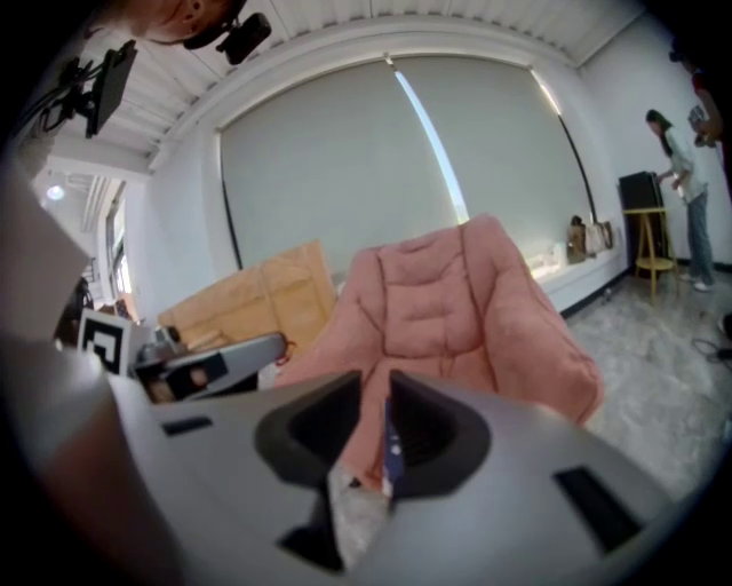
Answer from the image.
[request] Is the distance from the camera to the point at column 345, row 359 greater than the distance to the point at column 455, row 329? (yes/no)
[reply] No.
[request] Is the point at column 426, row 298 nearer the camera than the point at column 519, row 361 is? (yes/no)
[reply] No.
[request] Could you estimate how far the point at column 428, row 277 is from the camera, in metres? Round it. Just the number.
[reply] 0.65
